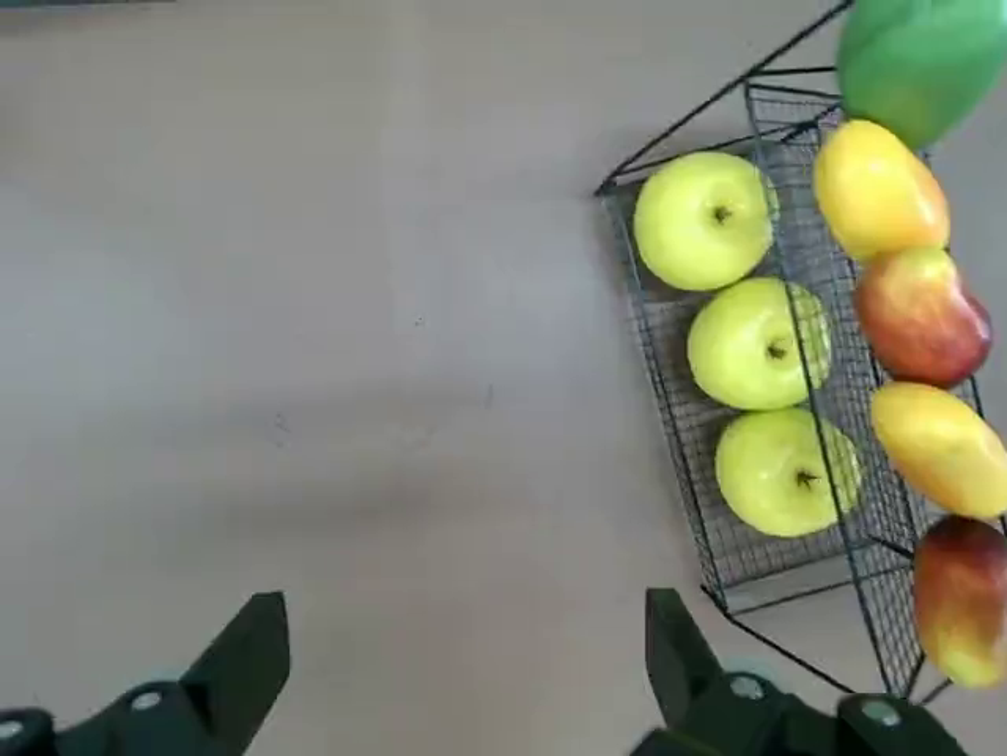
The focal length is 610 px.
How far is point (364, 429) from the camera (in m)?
0.571
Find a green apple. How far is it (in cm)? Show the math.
Pixel: (771, 463)
Edge pixels: (781, 409), (796, 536)
Size in the image = √((796 − 781)² + (536 − 409)²) = 128 px
Actual size ≈ 10.4 cm
Depth = focal length × actual size / size in the image = 610 × 10.4 / 128 = 49.6 cm
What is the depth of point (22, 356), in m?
0.559
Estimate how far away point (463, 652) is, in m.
0.586
